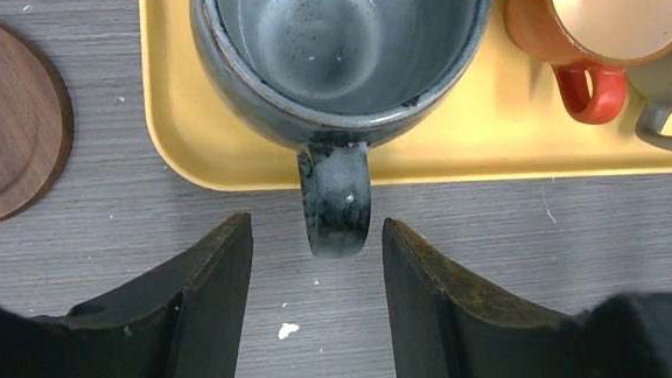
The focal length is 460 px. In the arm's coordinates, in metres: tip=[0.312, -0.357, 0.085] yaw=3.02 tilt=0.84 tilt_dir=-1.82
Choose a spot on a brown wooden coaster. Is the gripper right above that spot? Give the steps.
Brown wooden coaster: pixel (1, 120)
Where the gripper would land: (315, 226)
Error right in the image ≈ -0.126 m
Error up in the image ≈ 0.036 m
Image right, in the arm's axes = (cos(yaw), sin(yaw)) = (cos(3.02), sin(3.02)) = (-0.993, 0.121)
Image up, in the arm's axes = (-sin(yaw), cos(yaw)) = (-0.121, -0.993)
Move = error right * image right + error up * image up = -0.126 * (-0.993, 0.121) + 0.036 * (-0.121, -0.993) = (0.121, -0.051) m
Goal = tip + move = (0.312, -0.357) + (0.121, -0.051) = (0.433, -0.408) m
Distance to move = sqrt(0.121^2 + (-0.051)^2) = 0.131 m
Lined up (within 0.02 m)? 0.131 >= 0.02, so no
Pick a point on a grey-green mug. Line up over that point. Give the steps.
Grey-green mug: pixel (341, 9)
Where the gripper would land: (315, 226)
Error right in the image ≈ 0.016 m
Error up in the image ≈ 0.084 m
Image right, in the arm's axes = (cos(yaw), sin(yaw)) = (cos(3.02), sin(3.02)) = (-0.993, 0.121)
Image up, in the arm's axes = (-sin(yaw), cos(yaw)) = (-0.121, -0.993)
Move = error right * image right + error up * image up = 0.016 * (-0.993, 0.121) + 0.084 * (-0.121, -0.993) = (-0.026, -0.081) m
Goal = tip + move = (0.312, -0.357) + (-0.026, -0.081) = (0.286, -0.438) m
Distance to move = sqrt((-0.026)^2 + (-0.081)^2) = 0.085 m
Lined up already (within 0.02 m)? 0.085 >= 0.02, so no
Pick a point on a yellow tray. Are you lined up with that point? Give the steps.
Yellow tray: pixel (415, 156)
Where the gripper would land: (315, 226)
Error right in the image ≈ 0.056 m
Error up in the image ≈ 0.023 m
Image right, in the arm's axes = (cos(yaw), sin(yaw)) = (cos(3.02), sin(3.02)) = (-0.993, 0.121)
Image up, in the arm's axes = (-sin(yaw), cos(yaw)) = (-0.121, -0.993)
Move = error right * image right + error up * image up = 0.056 * (-0.993, 0.121) + 0.023 * (-0.121, -0.993) = (-0.058, -0.016) m
Goal = tip + move = (0.312, -0.357) + (-0.058, -0.016) = (0.254, -0.373) m
Distance to move = sqrt((-0.058)^2 + (-0.016)^2) = 0.060 m
Lined up (within 0.02 m)? 0.060 >= 0.02, so no
